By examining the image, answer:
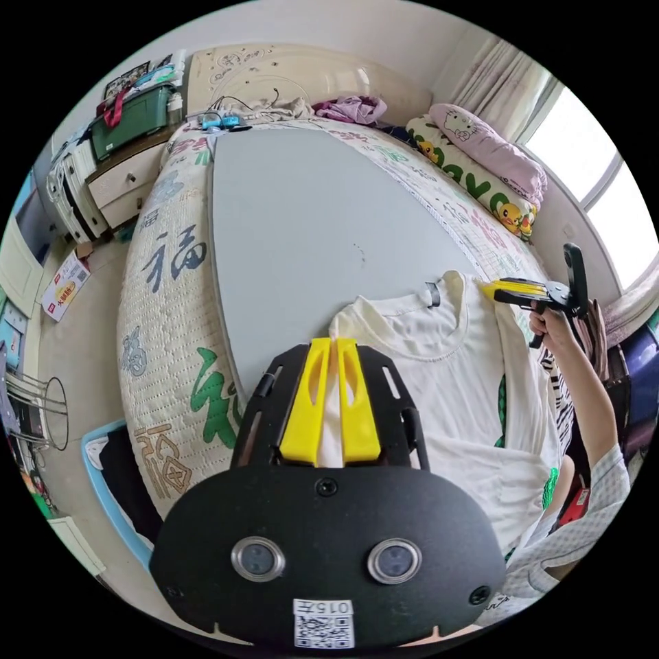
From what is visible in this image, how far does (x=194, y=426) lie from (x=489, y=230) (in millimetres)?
882

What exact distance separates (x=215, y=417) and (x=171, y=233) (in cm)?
27.8

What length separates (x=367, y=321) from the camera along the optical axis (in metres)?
0.184

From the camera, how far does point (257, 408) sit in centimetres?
7.5

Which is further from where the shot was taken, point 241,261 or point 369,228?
point 369,228

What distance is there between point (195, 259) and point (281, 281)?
12.8 centimetres

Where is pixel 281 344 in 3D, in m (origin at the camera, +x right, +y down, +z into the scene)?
(-0.045, 0.009, 0.169)

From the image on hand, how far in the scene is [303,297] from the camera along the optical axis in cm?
19.2

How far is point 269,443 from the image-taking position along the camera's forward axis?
0.062m

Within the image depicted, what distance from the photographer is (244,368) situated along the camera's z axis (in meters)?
0.154

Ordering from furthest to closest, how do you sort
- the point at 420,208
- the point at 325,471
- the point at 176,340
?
the point at 420,208 → the point at 176,340 → the point at 325,471

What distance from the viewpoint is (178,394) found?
5.73 inches

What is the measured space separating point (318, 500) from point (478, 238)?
2.042 ft

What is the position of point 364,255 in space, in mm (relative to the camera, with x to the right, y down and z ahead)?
(43, -105, 236)

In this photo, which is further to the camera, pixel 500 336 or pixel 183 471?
pixel 500 336

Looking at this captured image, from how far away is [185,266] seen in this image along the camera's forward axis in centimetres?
19.4

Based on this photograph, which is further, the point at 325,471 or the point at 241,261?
the point at 241,261

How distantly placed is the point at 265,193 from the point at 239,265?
0.541ft

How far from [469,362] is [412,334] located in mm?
95

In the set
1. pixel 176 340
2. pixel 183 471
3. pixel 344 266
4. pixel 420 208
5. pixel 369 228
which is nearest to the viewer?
pixel 183 471

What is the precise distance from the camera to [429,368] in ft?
0.625

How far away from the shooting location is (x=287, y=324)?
0.581ft

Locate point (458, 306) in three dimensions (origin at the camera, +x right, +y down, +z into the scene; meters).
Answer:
(0.178, -0.041, 0.235)
